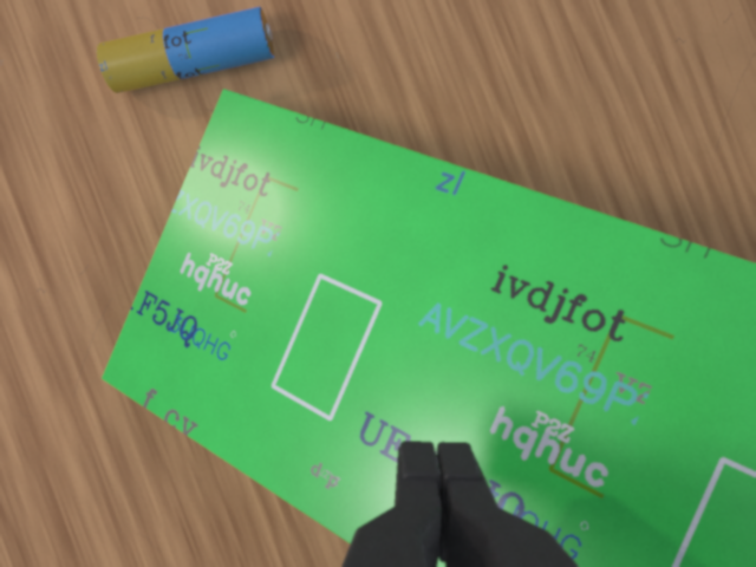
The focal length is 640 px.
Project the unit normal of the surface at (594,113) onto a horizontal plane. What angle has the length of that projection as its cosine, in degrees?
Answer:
90
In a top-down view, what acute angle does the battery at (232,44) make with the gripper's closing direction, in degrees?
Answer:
13
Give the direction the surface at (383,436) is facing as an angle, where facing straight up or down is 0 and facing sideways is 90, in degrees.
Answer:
23
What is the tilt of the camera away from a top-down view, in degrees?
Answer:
3
